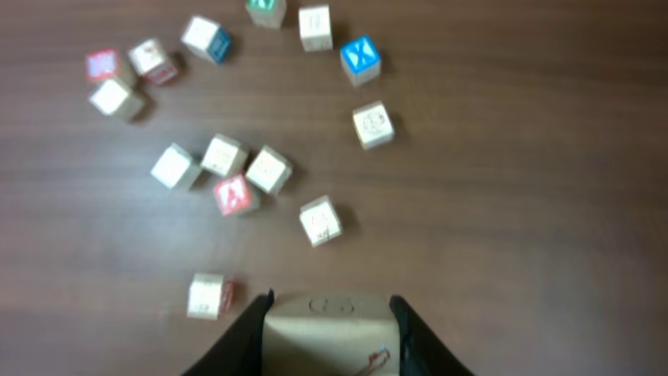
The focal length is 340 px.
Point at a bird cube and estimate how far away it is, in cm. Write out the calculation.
Pixel: (360, 56)
Endpoints: (351, 41), (370, 79)
Apparent size = sqrt((370 - 351)^2 + (79 - 41)^2) = 42 px
Real size: about 4.0 cm
Depth = focal length * real size / apparent size = 340 * 4.0 / 42 = 32.4 cm
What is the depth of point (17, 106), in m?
0.393
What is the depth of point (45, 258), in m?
0.368
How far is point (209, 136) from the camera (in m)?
0.365
